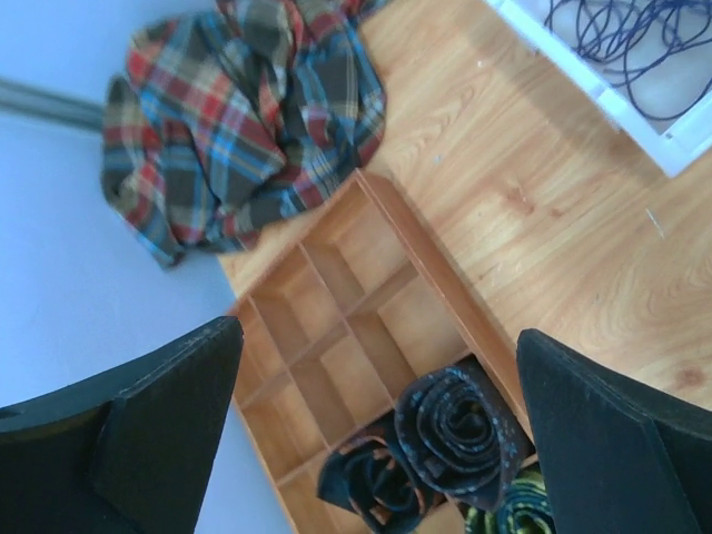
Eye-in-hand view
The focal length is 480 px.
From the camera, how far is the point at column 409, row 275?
The point at column 409, row 275 sits about 40.7 centimetres away.

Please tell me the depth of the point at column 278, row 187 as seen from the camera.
Its depth is about 49.0 centimetres.

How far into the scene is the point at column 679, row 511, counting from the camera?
6.5 centimetres.

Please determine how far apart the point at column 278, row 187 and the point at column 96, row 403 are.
Best guess: 42.3 centimetres.

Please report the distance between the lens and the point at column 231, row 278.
57.0 centimetres or so.

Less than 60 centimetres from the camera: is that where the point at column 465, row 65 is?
yes

